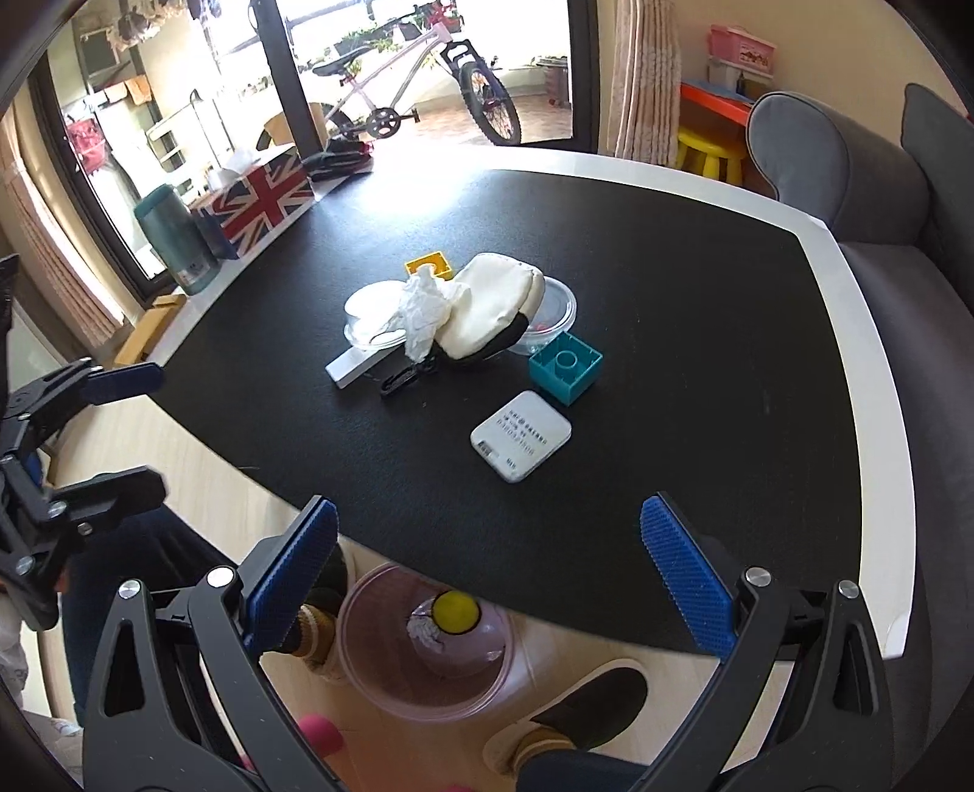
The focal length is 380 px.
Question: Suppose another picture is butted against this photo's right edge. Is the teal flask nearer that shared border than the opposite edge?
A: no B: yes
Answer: A

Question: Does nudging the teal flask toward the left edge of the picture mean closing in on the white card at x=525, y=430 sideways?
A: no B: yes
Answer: A

